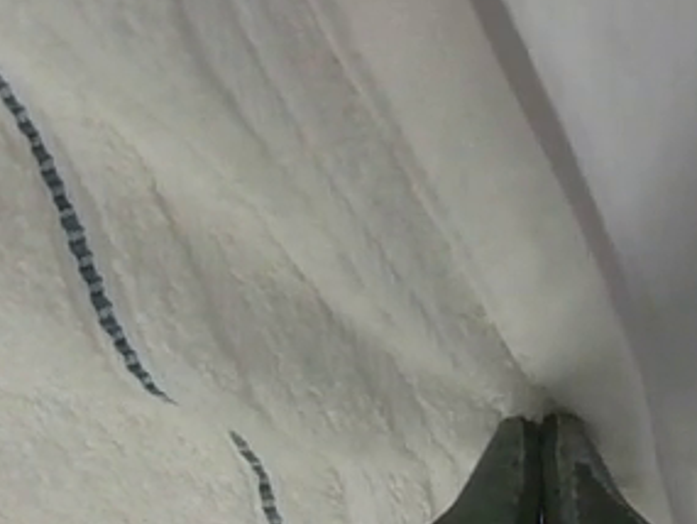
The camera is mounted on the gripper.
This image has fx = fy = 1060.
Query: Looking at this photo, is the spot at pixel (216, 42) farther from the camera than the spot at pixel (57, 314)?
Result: No.
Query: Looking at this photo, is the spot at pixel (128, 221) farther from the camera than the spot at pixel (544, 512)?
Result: Yes.
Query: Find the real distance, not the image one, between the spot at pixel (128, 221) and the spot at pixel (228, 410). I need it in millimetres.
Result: 31
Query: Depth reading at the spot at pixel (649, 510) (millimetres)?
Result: 145
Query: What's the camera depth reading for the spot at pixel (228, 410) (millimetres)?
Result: 160
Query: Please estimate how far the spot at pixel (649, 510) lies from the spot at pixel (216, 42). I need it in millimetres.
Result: 86
